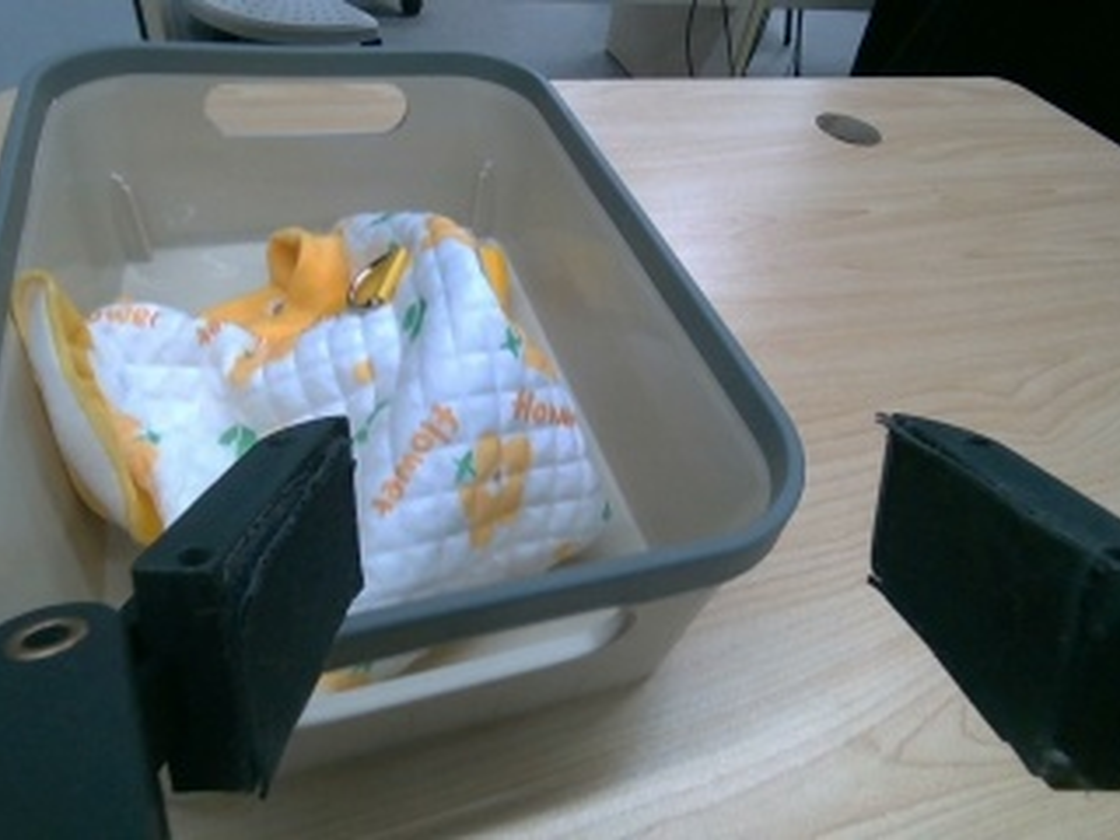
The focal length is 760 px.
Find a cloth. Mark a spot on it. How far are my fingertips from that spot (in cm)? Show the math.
Where the fingertips would meet: at (604, 470), depth ≈ 11.4 cm
Cloth: at (169, 383), depth ≈ 23.4 cm
Ahead = object depth − fingertip depth = 23.4 − 11.4 = 12.0 cm
Right of the fingertips ≈ -12.4 cm
Down from the fingertips ≈ -1.9 cm
Straight-line distance = √(ahead² + right² + down²) = √(12.0² + (-12.4)² + (-1.9)²) = 17.4 cm
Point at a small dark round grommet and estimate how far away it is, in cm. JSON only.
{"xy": [841, 127], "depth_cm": 55.5}
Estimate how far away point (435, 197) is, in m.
0.370
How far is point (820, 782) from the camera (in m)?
0.225
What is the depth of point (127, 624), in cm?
6.6
